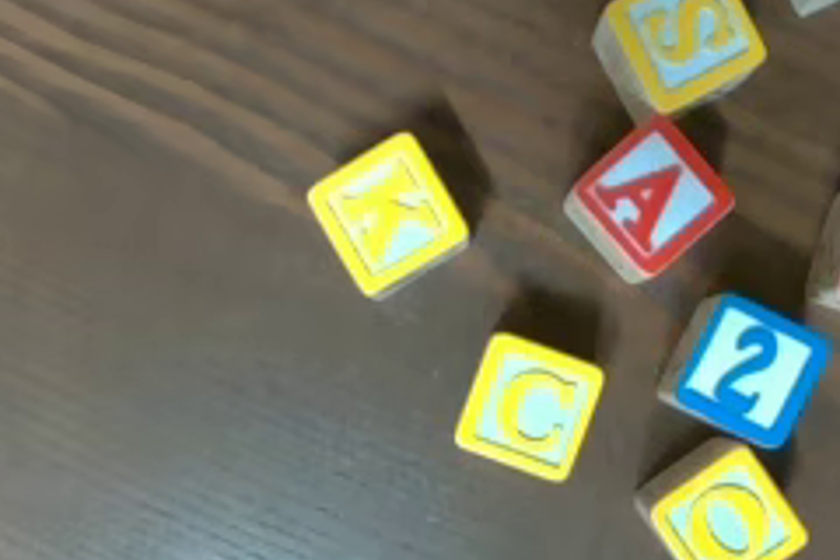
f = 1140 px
Query: In screen terms, is the yellow block located at (x=383, y=208) up or down from the blue-lettered cube located at (x=750, y=358)?
Result: Up
Query: To get the yellow block located at (x=383, y=208) over to the blue-lettered cube located at (x=750, y=358), would it have to go right or left in the image?
Result: Right
Query: Is the blue-lettered cube located at (x=750, y=358) wider than what fits between fingers that open to 5.8 centimeters?
Result: No
Query: Is the yellow block located at (x=383, y=208) skinnier than 6.7 centimeters?
Result: Yes
